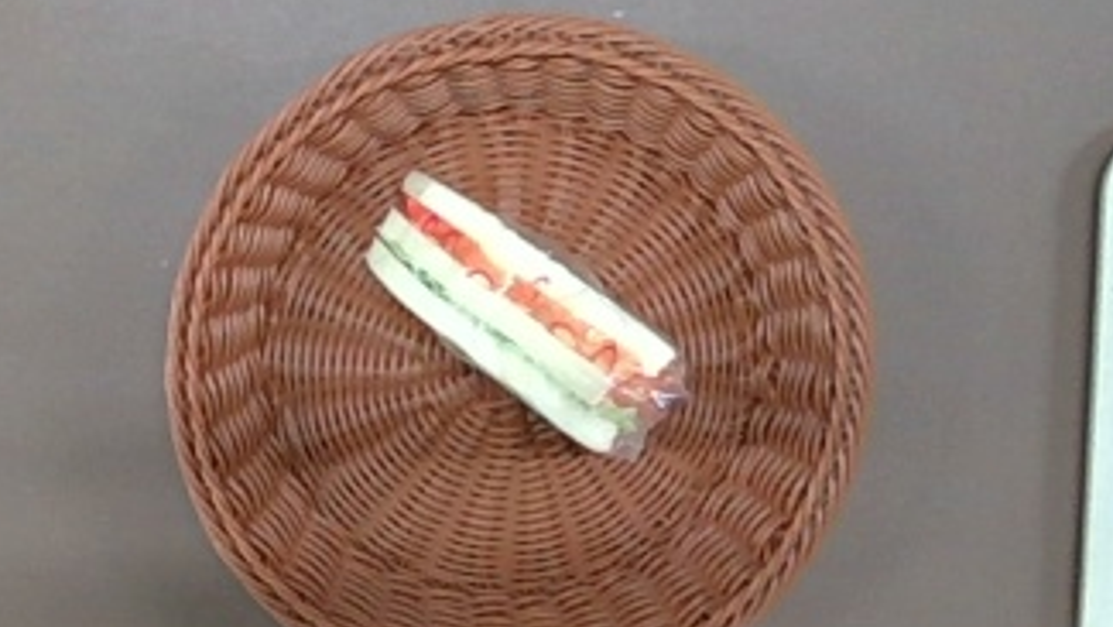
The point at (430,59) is 6.0 centimetres above the work surface.
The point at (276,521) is 3.4 centimetres above the work surface.
